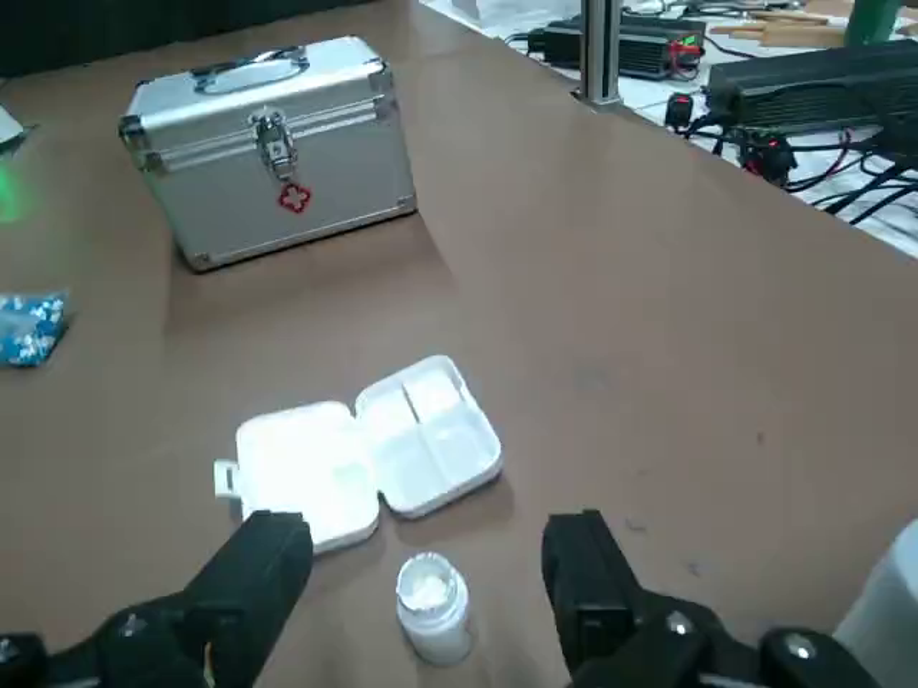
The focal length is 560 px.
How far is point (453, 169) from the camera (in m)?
0.693
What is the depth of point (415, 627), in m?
0.242
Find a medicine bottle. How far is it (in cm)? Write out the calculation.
Location: (432, 609)
Opposite edges: (396, 611), (469, 606)
Size in pixels = √((469 − 396)² + (611 − 606)²) = 73 px
Real size ≈ 3.3 cm
Distance from the camera = focal length × real size ÷ size in pixels = 560 × 3.3 ÷ 73 = 25.3 cm
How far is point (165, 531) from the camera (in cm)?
34.6
